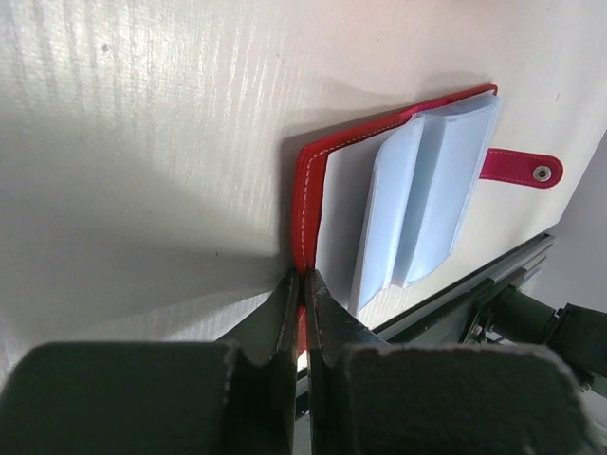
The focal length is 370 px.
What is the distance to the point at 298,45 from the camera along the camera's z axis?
10.5 centimetres

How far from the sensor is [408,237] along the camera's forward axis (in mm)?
190

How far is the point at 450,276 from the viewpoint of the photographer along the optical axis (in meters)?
0.316

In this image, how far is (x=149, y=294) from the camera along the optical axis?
0.106 m

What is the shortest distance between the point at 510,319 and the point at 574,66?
28.5 centimetres

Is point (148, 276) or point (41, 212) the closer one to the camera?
point (41, 212)

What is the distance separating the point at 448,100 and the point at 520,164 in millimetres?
79

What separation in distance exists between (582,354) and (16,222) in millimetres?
486

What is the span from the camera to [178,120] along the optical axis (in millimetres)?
90

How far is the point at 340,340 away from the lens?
0.254ft

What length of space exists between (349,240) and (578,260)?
703mm

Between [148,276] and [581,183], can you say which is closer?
[148,276]

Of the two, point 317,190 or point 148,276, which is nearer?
point 148,276

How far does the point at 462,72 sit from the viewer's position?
0.180 meters

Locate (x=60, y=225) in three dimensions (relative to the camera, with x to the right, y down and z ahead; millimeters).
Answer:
(-55, -2, 81)

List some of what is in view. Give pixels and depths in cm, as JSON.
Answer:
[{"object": "card holder", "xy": [308, 180], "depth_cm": 12.6}]

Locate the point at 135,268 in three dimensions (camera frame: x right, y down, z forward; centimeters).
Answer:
(-4.6, 1.0, 9.9)

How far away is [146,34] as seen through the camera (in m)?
0.077
